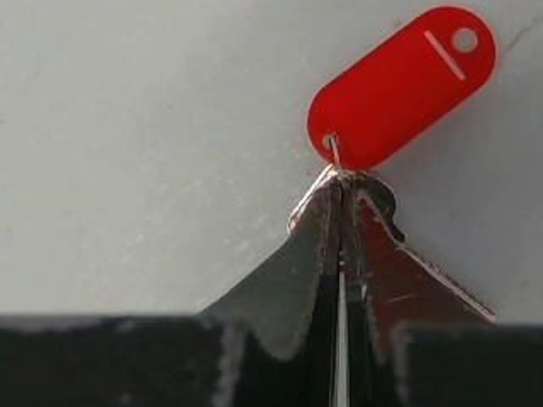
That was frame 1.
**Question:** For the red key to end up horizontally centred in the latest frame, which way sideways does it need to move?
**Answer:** left

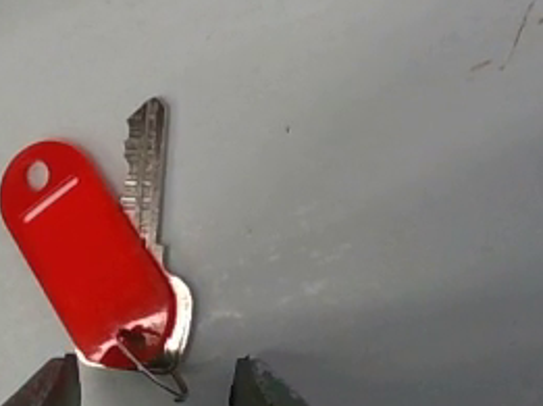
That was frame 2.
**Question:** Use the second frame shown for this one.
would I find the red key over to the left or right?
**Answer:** left

